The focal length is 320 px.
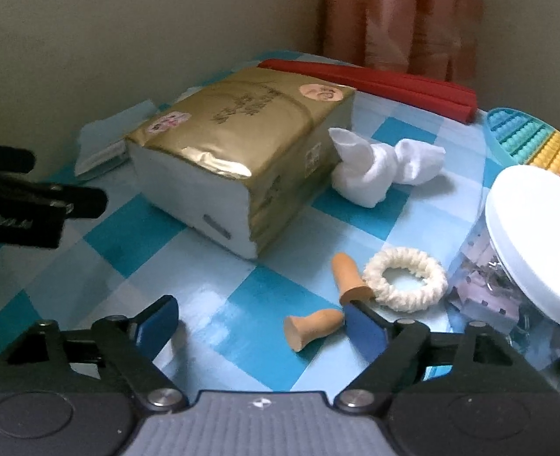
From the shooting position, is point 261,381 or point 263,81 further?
point 263,81

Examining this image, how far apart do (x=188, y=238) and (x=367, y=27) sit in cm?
45.0

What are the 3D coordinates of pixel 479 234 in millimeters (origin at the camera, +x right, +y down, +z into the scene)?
(99, 3, 140)

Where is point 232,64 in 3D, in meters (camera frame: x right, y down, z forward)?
(-0.063, -0.224, 0.402)

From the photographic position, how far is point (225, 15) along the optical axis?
1.132ft

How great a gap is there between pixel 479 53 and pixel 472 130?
0.738 m

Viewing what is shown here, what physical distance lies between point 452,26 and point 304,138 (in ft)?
1.669

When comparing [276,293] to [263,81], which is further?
[263,81]

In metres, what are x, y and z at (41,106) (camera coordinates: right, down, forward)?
(-0.206, -0.107, 0.213)

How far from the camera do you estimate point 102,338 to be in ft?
0.251

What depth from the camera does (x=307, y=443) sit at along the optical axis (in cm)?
4.6

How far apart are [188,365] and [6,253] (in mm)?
173

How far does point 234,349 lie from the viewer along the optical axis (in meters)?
0.150

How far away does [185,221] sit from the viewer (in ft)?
0.642

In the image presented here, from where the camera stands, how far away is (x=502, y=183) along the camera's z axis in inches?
5.21

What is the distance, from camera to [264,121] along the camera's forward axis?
17.6 cm

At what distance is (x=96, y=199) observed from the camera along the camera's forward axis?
15.6 centimetres

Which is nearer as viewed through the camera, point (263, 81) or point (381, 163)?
point (381, 163)

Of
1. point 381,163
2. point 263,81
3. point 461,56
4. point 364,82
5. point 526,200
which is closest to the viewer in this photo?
point 526,200

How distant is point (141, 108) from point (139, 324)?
21.1 cm

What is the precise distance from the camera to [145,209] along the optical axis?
21.4cm

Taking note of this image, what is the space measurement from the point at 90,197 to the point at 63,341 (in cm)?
9.5

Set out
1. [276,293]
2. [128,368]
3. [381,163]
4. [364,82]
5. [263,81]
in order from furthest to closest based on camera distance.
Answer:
[364,82] > [263,81] > [381,163] > [276,293] > [128,368]
